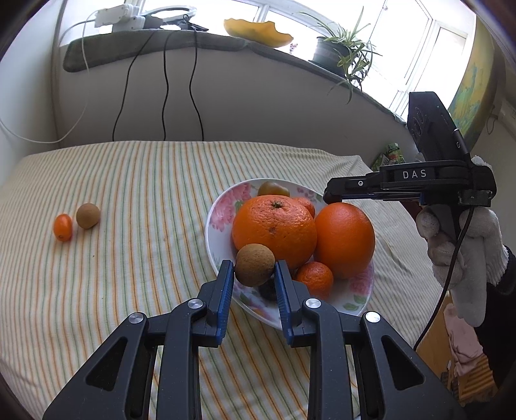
**Question:** If a sonar at the camera pinged, whose echo would come back first, the potted plant or the small brown round fruit at column 254, row 264?
**Answer:** The small brown round fruit

**Question:** If the two objects switched spots, which would shift left in the camera's view, the potted plant or the small brown round fruit at column 254, row 264?
**Answer:** The potted plant

**Question:** Scanning the image from left to right, is the small brown round fruit at column 254, row 264 passed before the potted plant?
**Answer:** Yes

